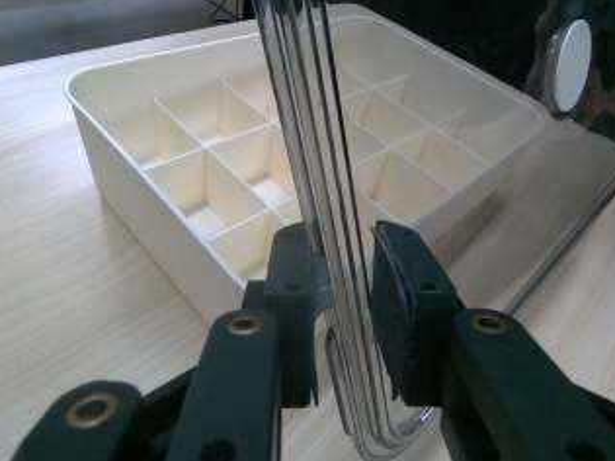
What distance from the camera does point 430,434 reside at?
22.5 centimetres

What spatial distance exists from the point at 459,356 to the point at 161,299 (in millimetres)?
206

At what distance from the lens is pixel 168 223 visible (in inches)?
7.98

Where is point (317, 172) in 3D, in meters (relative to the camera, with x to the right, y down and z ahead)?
(0.002, -0.011, 0.080)

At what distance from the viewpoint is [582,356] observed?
28.1cm

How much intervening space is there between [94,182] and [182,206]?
0.066 metres

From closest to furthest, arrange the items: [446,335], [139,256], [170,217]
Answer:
[446,335] → [170,217] → [139,256]

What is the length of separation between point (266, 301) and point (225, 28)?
491 millimetres

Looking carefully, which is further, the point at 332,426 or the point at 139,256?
the point at 139,256

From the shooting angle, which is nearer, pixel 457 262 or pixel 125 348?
pixel 125 348

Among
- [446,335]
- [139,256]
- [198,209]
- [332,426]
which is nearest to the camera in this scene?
[446,335]

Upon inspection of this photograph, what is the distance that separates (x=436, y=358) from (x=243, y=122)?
0.274 meters

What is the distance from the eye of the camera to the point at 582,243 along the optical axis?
36.2 centimetres

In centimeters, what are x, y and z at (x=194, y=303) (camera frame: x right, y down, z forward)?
(-6.3, 4.1, 23.6)

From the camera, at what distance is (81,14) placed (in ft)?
5.303

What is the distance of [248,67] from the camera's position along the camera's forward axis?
0.334 meters

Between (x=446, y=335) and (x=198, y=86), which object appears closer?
(x=446, y=335)

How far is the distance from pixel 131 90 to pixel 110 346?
16.1 centimetres

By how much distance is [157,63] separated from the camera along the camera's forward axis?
0.275 meters

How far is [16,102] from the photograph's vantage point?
0.329m

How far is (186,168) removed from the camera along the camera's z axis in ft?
0.862

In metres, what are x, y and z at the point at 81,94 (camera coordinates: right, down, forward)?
(-0.132, -0.079, 0.245)
